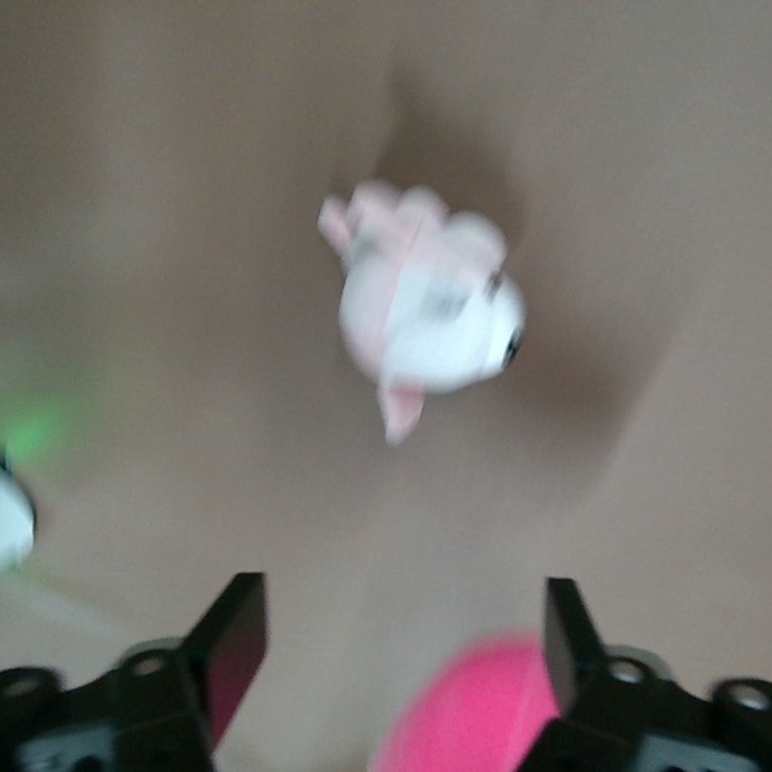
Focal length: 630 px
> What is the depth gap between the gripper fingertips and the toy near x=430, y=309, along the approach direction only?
22.7 centimeters
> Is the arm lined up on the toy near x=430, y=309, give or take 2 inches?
No
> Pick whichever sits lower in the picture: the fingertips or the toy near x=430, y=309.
The fingertips
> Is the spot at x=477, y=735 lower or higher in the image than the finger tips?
Lower
